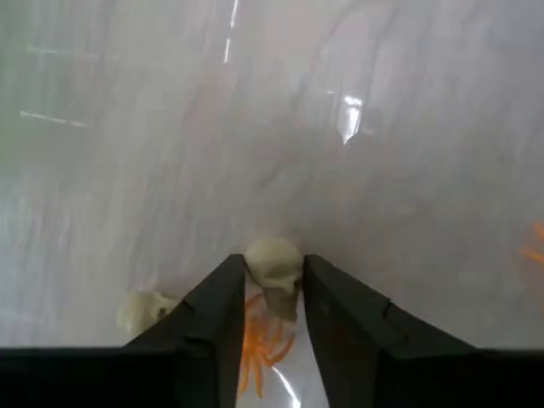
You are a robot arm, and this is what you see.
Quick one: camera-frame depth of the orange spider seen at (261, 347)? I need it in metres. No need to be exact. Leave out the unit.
0.11

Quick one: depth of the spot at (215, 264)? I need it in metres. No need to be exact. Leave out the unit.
0.11

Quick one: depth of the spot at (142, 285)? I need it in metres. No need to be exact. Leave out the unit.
0.11

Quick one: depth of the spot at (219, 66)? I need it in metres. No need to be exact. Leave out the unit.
0.10

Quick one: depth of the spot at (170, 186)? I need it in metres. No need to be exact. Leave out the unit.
0.11

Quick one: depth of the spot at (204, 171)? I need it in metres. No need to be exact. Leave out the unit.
0.11

